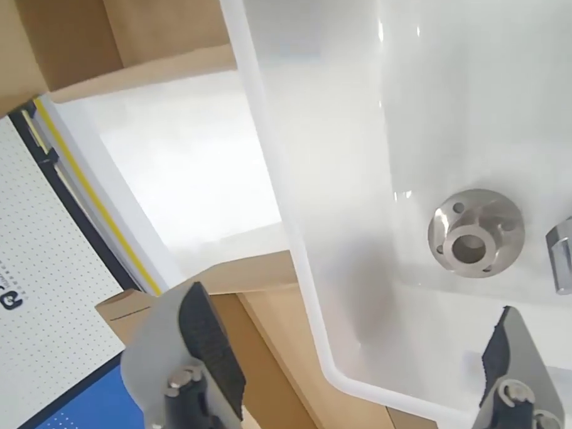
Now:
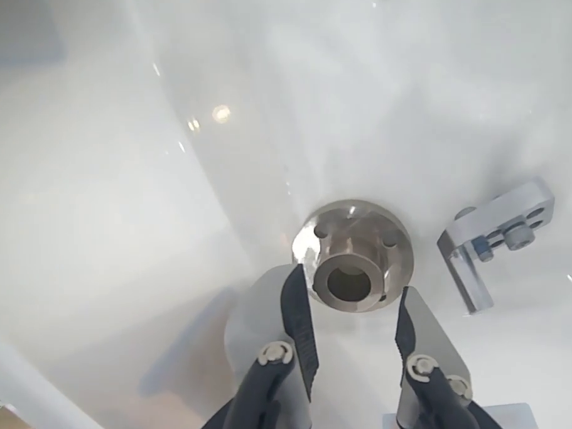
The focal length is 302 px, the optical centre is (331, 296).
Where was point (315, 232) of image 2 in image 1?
[454, 207]
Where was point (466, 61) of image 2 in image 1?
out of view
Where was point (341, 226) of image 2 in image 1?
[474, 207]
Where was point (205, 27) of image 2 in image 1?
[426, 57]
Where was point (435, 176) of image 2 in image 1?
[558, 184]
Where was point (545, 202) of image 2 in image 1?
out of view
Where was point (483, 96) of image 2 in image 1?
out of view
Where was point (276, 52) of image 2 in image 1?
[468, 80]
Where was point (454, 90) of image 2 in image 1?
out of view
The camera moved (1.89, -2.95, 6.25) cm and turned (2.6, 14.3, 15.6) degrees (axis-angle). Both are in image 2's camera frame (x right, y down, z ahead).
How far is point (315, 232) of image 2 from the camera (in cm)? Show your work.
Same point in image 1: (454, 207)
Lens distortion: small
Without the rotation = (454, 207) rotated by (-2.6, -14.3, -15.6) degrees = (348, 208)
Parallax in x = 348 − 315 = 33 px
Pixels from centre = 348 − 331 = 17 px
Depth = (focal length × move right − pixels from centre × move ahead) / parallax = (302 × 1.89 − 17 × 6.25) / 33 = (570.78 − 106.25) / 33 = 464.53 / 33 = 14.1 cm
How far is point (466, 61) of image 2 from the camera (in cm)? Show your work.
Same point in image 1: out of view, so can't triangulate
Depth by eye ≈ 9.4 cm
